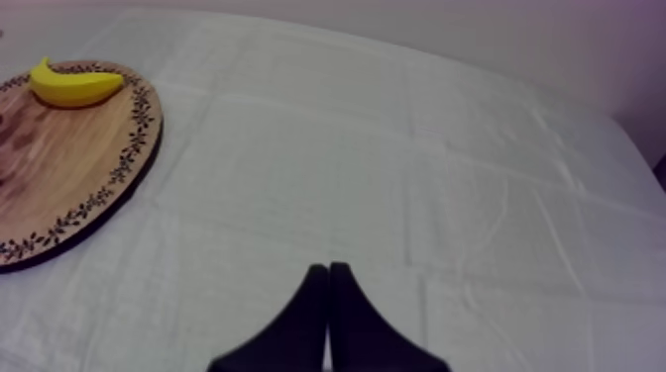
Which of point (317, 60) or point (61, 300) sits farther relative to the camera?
point (317, 60)

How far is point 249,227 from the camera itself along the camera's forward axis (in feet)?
1.01

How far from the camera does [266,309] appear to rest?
26.4 cm

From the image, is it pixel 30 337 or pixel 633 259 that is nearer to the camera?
pixel 30 337

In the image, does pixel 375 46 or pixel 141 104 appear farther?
pixel 375 46

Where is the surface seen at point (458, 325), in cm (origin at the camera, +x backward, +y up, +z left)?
(-30.0, -11.6, -9.6)

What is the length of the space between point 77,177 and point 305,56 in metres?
0.35

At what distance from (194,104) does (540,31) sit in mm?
574

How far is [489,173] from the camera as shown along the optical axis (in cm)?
44.0

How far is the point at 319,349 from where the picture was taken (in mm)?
72

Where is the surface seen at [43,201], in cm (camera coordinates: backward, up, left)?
(-25.3, -1.2, 25.5)

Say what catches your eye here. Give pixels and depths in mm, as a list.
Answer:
- wooden board (89, 188): 275 mm

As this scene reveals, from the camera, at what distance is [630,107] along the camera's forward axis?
2.194 ft

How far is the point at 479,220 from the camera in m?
0.39

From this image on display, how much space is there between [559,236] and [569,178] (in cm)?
13.2

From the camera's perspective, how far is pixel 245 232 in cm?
30.4

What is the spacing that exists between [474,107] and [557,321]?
32.9cm

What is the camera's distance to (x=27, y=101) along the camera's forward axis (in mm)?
321
